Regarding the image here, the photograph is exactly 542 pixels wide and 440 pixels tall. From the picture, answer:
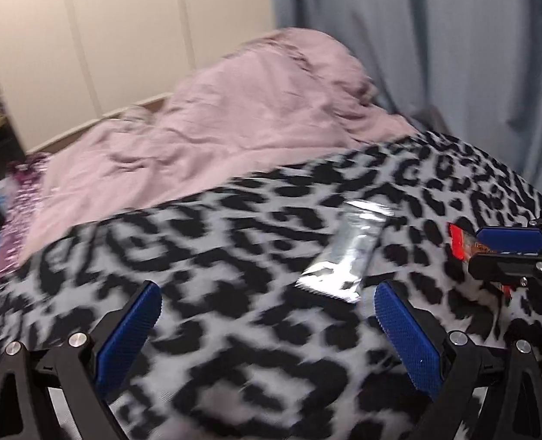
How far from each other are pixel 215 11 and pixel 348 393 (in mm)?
1202

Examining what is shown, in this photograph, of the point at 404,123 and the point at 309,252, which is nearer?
the point at 309,252

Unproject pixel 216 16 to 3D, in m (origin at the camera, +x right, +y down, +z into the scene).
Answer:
(-0.219, -0.828, 0.839)

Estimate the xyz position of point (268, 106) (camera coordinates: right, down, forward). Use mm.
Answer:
(-5, -289, 639)

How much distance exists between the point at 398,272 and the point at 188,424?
176 millimetres

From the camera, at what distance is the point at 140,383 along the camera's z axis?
0.131 metres

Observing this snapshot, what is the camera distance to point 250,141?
61.4 cm

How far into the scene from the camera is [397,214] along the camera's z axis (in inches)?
8.75

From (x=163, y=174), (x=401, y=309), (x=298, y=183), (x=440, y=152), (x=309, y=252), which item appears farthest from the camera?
(x=163, y=174)

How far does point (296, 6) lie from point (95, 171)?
1.012 meters

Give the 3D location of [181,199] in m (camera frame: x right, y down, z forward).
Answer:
(-0.085, -0.019, 0.243)

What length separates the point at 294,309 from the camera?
0.555ft

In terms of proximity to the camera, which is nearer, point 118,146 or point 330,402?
point 330,402

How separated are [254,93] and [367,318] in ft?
2.133

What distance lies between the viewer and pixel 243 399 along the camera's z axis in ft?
0.422

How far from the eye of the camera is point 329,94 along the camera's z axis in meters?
0.706

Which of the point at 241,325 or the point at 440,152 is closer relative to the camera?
the point at 241,325

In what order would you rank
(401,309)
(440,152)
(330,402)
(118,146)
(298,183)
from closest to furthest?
(401,309), (330,402), (298,183), (440,152), (118,146)

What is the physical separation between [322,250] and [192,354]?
0.120m

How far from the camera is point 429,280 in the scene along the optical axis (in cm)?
17.3

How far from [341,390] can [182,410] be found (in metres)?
0.094

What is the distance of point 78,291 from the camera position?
177mm

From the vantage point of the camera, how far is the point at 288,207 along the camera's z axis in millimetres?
236
